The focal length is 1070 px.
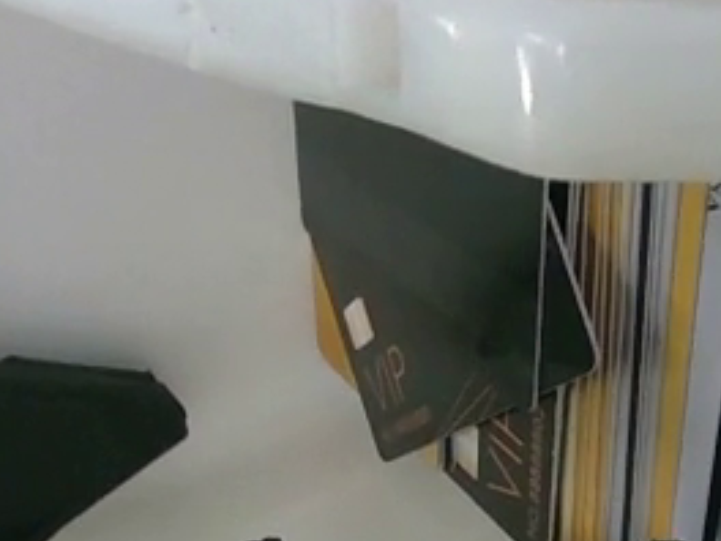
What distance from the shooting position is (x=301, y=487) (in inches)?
8.74

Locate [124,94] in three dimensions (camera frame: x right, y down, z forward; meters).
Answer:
(-0.038, -0.028, 0.186)

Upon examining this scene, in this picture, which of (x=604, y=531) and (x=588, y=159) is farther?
(x=604, y=531)

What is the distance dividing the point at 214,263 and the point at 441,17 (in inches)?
5.10

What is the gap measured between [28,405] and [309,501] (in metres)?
0.064

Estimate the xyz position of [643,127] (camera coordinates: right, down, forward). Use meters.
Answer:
(0.019, -0.010, 0.072)

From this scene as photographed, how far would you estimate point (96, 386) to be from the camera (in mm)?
189

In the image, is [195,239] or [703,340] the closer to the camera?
[703,340]

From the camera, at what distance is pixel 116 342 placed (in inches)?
7.84

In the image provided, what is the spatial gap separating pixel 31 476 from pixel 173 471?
3.2 cm

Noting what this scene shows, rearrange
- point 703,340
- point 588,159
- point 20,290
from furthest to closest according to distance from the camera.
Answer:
point 20,290, point 703,340, point 588,159

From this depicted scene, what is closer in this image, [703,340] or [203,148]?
[703,340]

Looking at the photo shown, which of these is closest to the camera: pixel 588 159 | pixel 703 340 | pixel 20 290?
pixel 588 159

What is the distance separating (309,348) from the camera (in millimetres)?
219

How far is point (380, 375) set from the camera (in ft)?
0.650

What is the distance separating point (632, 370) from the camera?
0.152 metres

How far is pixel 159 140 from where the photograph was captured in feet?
0.629

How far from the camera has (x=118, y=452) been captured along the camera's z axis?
19.3 centimetres

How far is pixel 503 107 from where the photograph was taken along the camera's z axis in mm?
75

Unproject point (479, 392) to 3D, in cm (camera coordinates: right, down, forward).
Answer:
(1.9, 1.9, 17.0)

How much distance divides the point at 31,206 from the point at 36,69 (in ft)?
0.071

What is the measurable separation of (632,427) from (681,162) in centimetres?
8.8

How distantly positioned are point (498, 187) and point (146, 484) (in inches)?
3.83
